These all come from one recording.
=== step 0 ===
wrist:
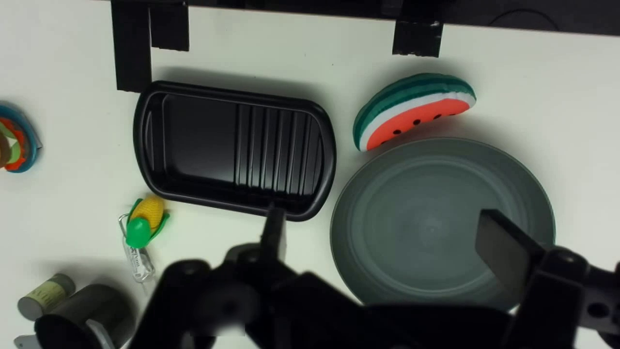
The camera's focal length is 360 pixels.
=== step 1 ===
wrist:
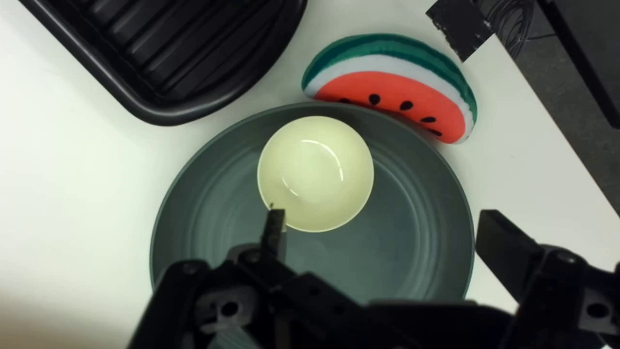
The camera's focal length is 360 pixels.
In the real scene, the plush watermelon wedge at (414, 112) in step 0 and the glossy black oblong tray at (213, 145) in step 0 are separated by 0.254 m, point to point.
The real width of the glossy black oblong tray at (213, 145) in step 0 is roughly 0.152 m.
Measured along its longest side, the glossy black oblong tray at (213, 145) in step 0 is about 0.258 m.
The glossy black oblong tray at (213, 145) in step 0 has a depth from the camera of 0.462 m.
